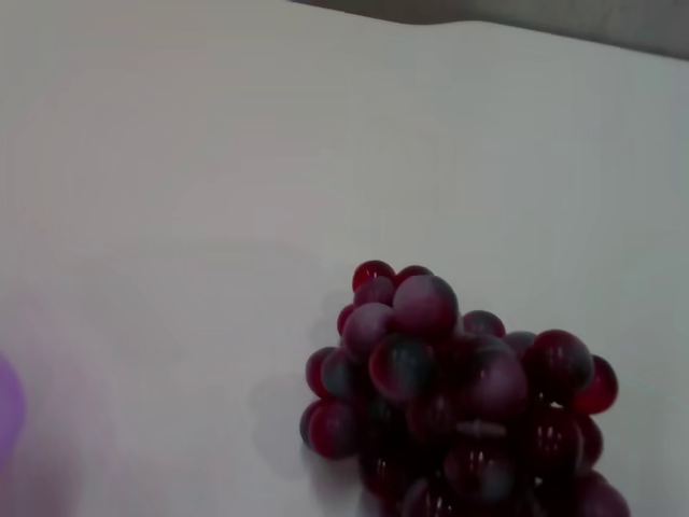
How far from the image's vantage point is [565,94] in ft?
1.408

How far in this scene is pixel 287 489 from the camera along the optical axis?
0.235 meters

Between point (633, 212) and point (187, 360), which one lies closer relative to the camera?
point (187, 360)

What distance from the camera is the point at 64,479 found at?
23.1 cm

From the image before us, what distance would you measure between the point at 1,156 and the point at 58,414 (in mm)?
164

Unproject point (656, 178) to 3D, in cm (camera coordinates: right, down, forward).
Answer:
(17.5, -4.7, 37.9)

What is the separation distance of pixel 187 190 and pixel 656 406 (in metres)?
0.243

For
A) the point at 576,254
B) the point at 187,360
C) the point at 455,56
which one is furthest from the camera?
the point at 455,56

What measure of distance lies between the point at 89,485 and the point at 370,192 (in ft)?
0.644

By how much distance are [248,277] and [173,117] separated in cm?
13.0

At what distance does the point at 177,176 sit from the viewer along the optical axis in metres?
0.348

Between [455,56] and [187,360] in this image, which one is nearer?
[187,360]

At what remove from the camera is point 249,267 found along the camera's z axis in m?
0.309

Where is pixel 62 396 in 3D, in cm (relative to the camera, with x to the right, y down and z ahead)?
(-11.1, 5.3, 25.3)

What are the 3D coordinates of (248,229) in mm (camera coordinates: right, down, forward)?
(-52, -15, 326)

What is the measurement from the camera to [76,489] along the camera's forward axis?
22.9 cm

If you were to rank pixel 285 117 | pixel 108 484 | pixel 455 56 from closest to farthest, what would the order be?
pixel 108 484 < pixel 285 117 < pixel 455 56

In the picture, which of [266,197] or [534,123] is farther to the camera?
[534,123]

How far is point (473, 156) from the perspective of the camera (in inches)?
14.96

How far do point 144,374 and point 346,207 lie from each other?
0.135 metres

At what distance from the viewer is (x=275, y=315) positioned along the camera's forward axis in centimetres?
29.0

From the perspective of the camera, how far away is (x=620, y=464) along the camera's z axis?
10.00 inches

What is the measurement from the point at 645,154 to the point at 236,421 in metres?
0.290
